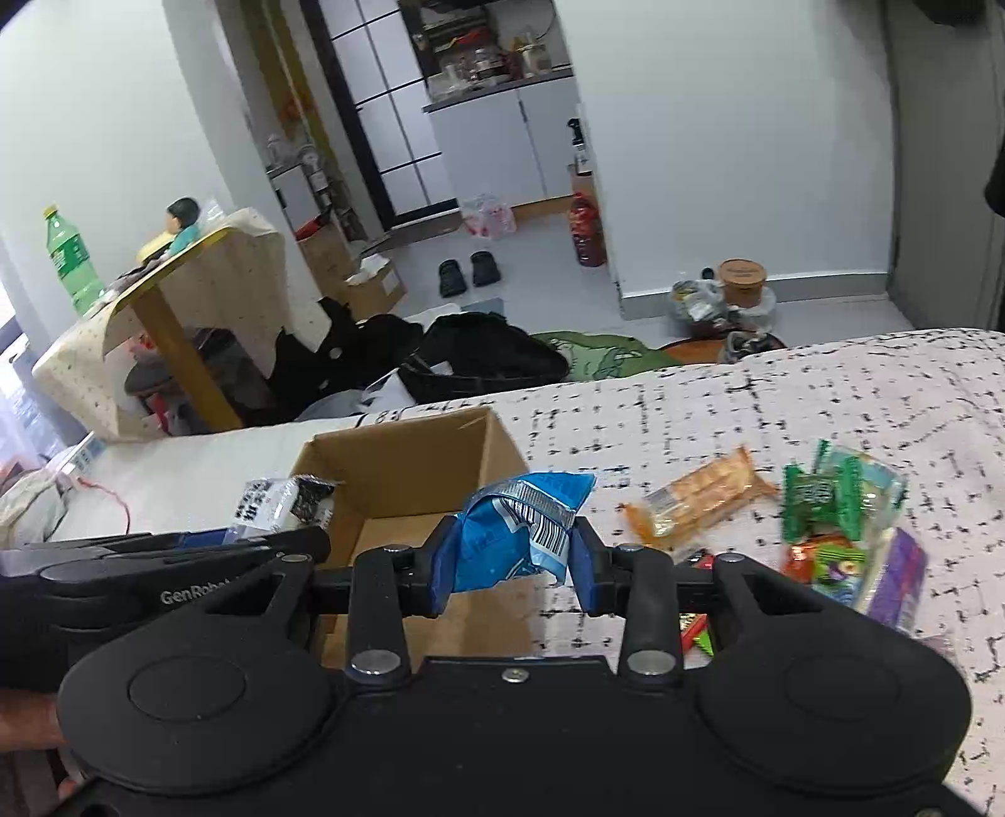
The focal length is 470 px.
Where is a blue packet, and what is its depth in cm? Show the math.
Location: (518, 523)
Edge pixels: (524, 475), (524, 575)
Span in pixels = 575 - 475 = 100 px
Actual span ≈ 2.9 cm
Depth = focal length * actual span / span in pixels = 470 * 2.9 / 100 = 13.6 cm
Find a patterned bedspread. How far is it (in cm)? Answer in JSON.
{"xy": [870, 401], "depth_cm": 31.4}
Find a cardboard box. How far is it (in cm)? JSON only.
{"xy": [402, 475], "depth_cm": 34.6}
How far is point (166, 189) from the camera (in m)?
1.147
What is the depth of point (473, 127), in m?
2.070
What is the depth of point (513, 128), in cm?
204.9
